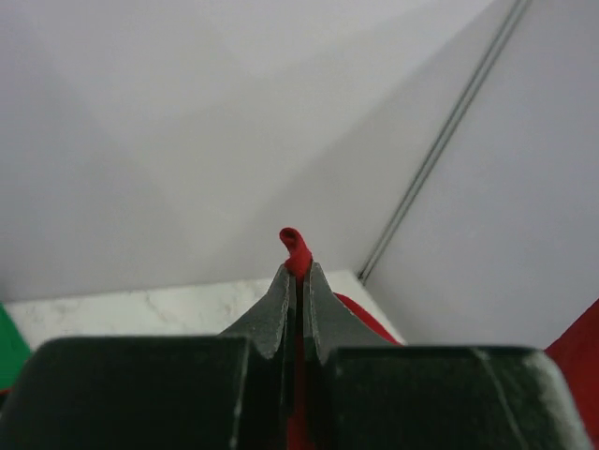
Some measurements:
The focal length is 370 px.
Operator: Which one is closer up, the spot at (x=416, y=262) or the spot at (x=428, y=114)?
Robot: the spot at (x=428, y=114)
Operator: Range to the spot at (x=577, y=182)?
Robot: 731 mm
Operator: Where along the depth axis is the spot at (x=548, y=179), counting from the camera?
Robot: 773 mm
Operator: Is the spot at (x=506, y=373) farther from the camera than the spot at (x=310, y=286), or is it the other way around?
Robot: the spot at (x=310, y=286)
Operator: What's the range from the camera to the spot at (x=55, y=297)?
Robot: 738 mm
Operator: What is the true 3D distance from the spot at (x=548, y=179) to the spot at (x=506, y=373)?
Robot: 904 mm
